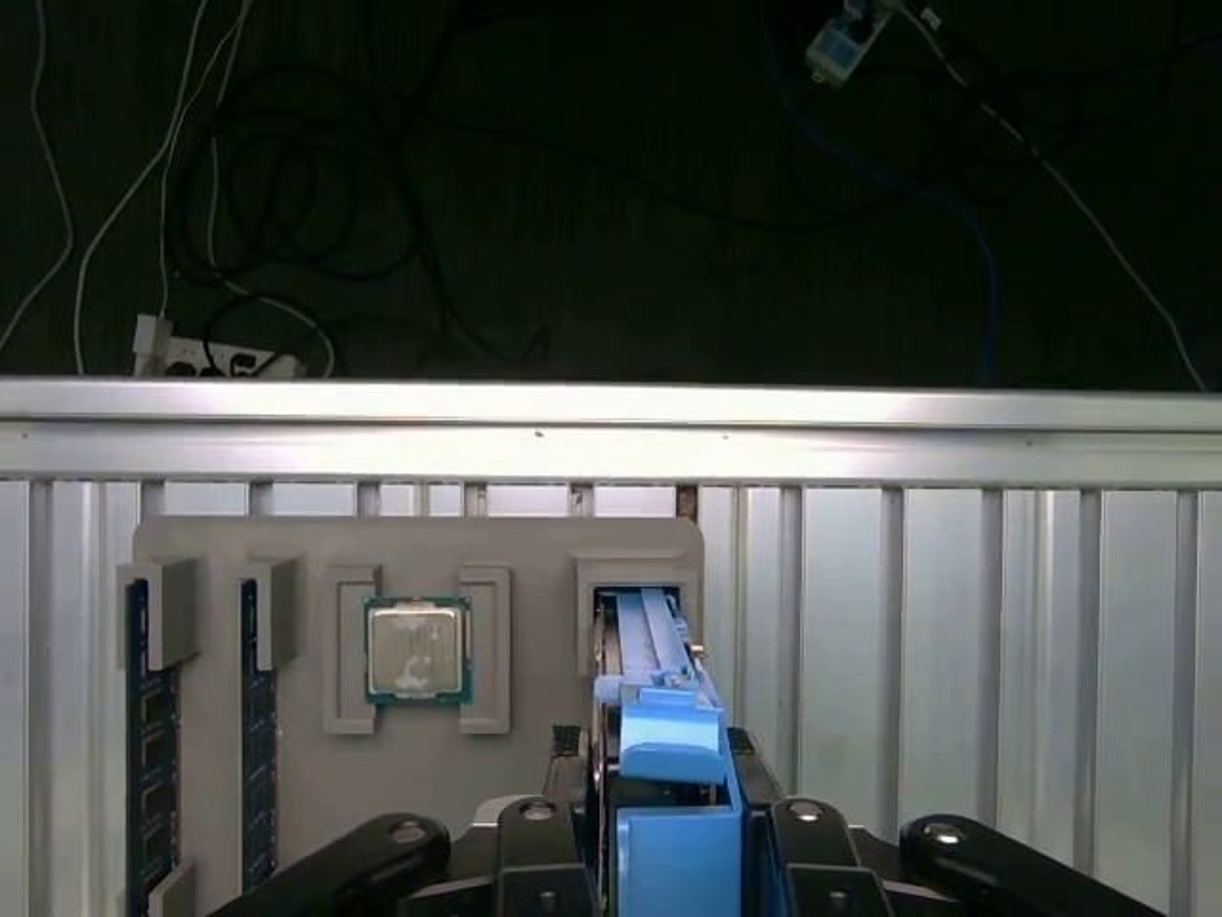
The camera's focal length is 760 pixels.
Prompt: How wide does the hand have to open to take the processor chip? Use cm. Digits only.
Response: 3.6

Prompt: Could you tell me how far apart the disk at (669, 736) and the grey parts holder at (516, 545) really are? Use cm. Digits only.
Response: 15.1

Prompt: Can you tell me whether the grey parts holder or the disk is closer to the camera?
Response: disk

